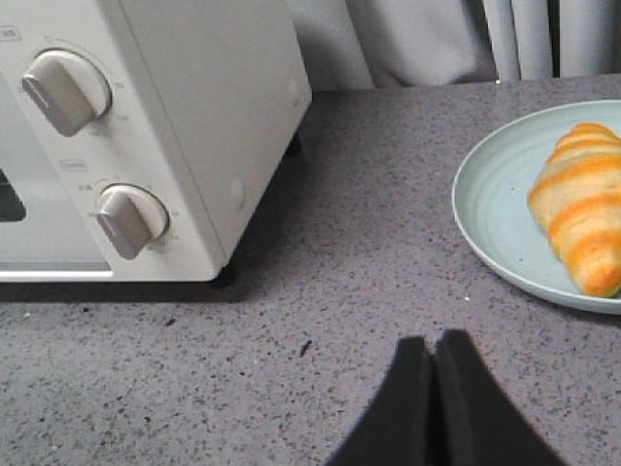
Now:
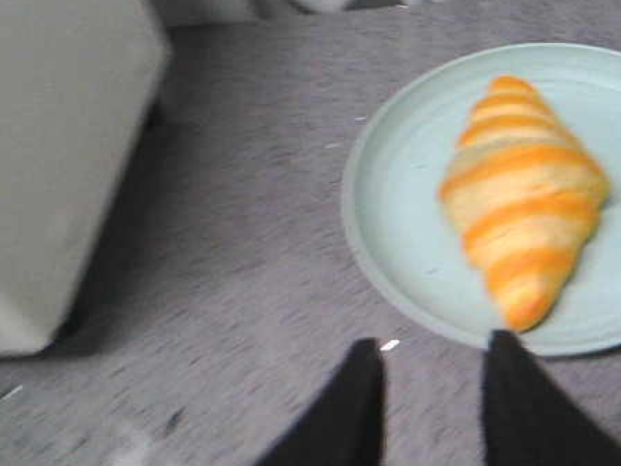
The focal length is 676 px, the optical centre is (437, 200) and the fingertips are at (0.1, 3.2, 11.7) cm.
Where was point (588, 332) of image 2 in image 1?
out of view
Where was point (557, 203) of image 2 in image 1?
out of view
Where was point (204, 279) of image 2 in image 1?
[332, 256]
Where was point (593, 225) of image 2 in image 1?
out of view
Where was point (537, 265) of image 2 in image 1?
[613, 244]
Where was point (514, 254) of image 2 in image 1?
[593, 234]
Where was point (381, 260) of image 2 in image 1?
[480, 245]
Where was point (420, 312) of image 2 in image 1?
[513, 275]
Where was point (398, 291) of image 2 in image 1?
[494, 262]
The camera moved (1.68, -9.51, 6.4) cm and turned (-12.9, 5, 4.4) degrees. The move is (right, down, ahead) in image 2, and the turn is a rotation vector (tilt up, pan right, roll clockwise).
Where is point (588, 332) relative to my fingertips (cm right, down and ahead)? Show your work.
In image 1: out of view, so can't triangulate
Depth by eye: about 30.5 cm
Right of the camera = (x - centre x) * depth / focal length = (588 - 437) * 30.5 / 676 = 6.8 cm
Down from the camera = (y - centre y) * depth / focal length = (332 - 200) * 30.5 / 676 = 6.0 cm
Offset = (right, down, depth) - fingertips = (6.8, 6.0, 30.5) - (0.1, 3.2, 11.7) = (6.7, 2.8, 18.8) cm
Between the fingers? no
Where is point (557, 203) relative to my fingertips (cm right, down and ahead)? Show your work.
In image 1: out of view, so can't triangulate
Depth by eye: about 31.2 cm
Right of the camera = (x - centre x) * depth / focal length = (557 - 437) * 31.2 / 676 = 5.5 cm
Down from the camera = (y - centre y) * depth / focal length = (203 - 200) * 31.2 / 676 = 0.1 cm
Offset = (right, down, depth) - fingertips = (5.5, 0.1, 31.2) - (0.1, 3.2, 11.7) = (5.4, -3.1, 19.5) cm
Between the fingers? no
